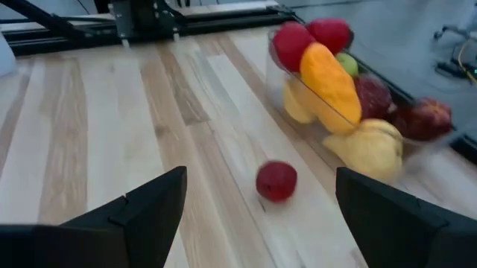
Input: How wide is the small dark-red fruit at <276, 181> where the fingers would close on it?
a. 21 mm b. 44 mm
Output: b
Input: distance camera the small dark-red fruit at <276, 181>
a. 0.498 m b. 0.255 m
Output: b
